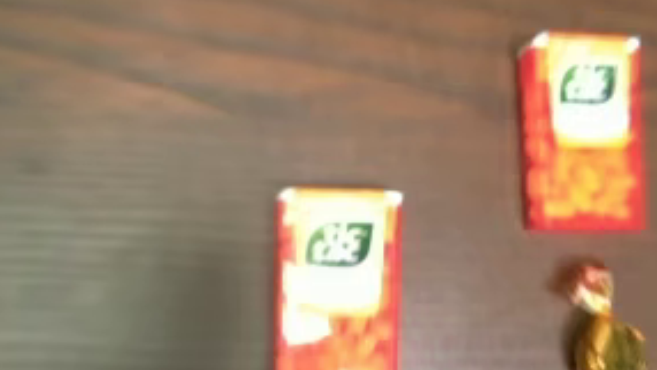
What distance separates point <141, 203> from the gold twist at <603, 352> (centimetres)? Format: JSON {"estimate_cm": 15.1}
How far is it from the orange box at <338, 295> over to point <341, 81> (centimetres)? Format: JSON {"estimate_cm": 7.1}
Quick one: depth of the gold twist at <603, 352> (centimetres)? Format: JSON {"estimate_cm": 23.5}
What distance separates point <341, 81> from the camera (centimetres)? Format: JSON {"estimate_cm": 24.5}
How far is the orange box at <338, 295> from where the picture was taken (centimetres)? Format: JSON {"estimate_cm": 22.0}
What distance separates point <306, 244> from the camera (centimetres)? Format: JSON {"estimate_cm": 22.0}
